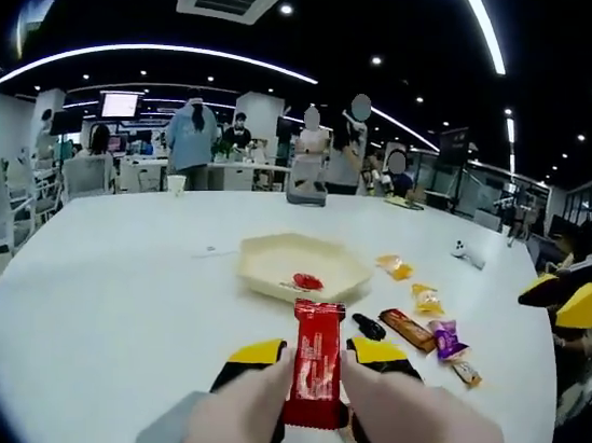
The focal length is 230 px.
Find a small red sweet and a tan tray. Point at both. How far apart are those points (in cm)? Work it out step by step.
Small red sweet: pixel (306, 281), depth ≈ 32.1 cm
Tan tray: pixel (271, 260), depth ≈ 38.9 cm
Gap in the image plane ≈ 6.7 cm
Depth gap = 38.9 - 32.1 = 6.8 cm
Distance = √(gap in the image plane² + depth gap²) = √(6.7² + 6.8²) = 9.5 cm
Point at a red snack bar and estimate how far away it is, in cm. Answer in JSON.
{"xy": [314, 405], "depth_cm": 8.7}
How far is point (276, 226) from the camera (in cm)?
58.9
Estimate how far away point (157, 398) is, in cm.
11.6
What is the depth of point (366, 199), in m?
1.360
